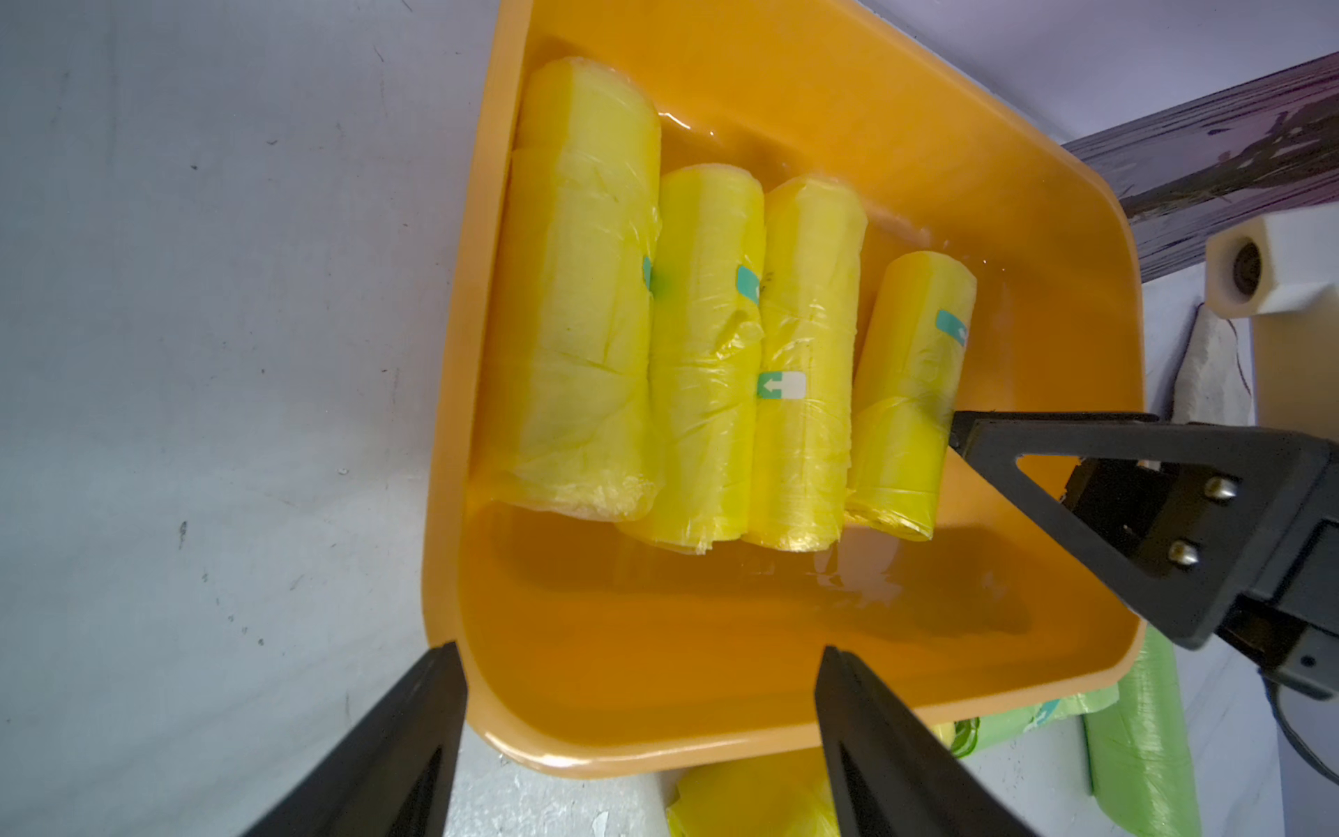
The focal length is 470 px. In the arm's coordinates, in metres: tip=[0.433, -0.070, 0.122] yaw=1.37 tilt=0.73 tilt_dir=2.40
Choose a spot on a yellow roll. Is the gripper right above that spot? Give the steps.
Yellow roll: pixel (913, 353)
Going straight down, the gripper lands at: (555, 584)
Offset right in the picture ≈ 0.147 m
Offset up in the picture ≈ 0.091 m
Picture right, in the arm's axes = (cos(yaw), sin(yaw)) = (cos(1.37), sin(1.37)) = (0.199, 0.980)
Picture up, in the arm's axes = (-sin(yaw), cos(yaw)) = (-0.980, 0.199)
Move = offset right × picture right + offset up × picture up = 0.147 × (0.199, 0.980) + 0.091 × (-0.980, 0.199) = (-0.060, 0.162) m
New position = tip + move = (0.433, -0.070) + (-0.060, 0.162) = (0.373, 0.092) m
Distance to move = √((-0.060)² + 0.162²) = 0.173 m
Lined up (within 0.02 m)? 0.173 ≥ 0.02, so no
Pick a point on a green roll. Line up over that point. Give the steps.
Green roll: pixel (1141, 765)
Going straight down, the gripper lands at: (555, 584)
Offset right in the picture ≈ 0.385 m
Offset up in the picture ≈ -0.135 m
Picture right, in the arm's axes = (cos(yaw), sin(yaw)) = (cos(1.37), sin(1.37)) = (0.199, 0.980)
Picture up, in the arm's axes = (-sin(yaw), cos(yaw)) = (-0.980, 0.199)
Move = offset right × picture right + offset up × picture up = 0.385 × (0.199, 0.980) + (-0.135) × (-0.980, 0.199) = (0.209, 0.350) m
New position = tip + move = (0.433, -0.070) + (0.209, 0.350) = (0.642, 0.280) m
Distance to move = √(0.209² + 0.350²) = 0.408 m
Lined up before the move (within 0.02 m)? 0.408 ≥ 0.02, so no
